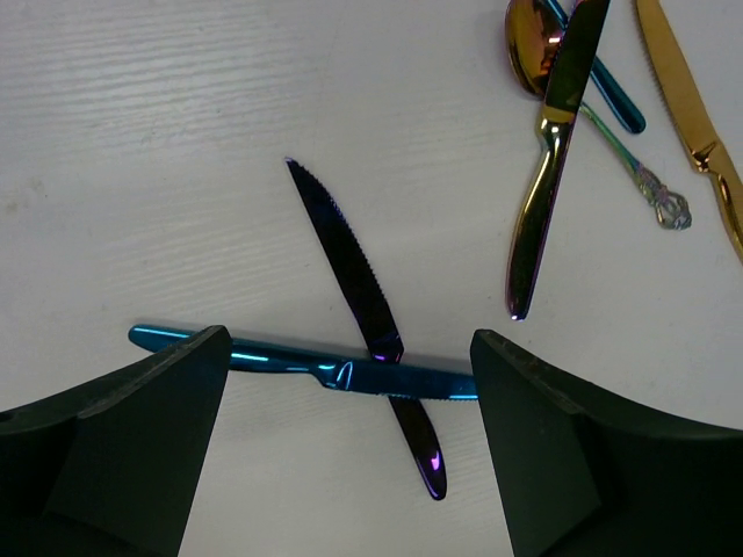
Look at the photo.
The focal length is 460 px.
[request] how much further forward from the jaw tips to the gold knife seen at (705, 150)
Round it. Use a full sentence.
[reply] The approach-axis offset between the TCP and the gold knife seen at (705, 150) is 14 centimetres.
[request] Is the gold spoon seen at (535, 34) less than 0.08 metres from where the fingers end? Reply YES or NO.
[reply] NO
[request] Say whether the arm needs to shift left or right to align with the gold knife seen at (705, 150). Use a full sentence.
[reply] To line up with the gold knife seen at (705, 150), the gripper must shift right.
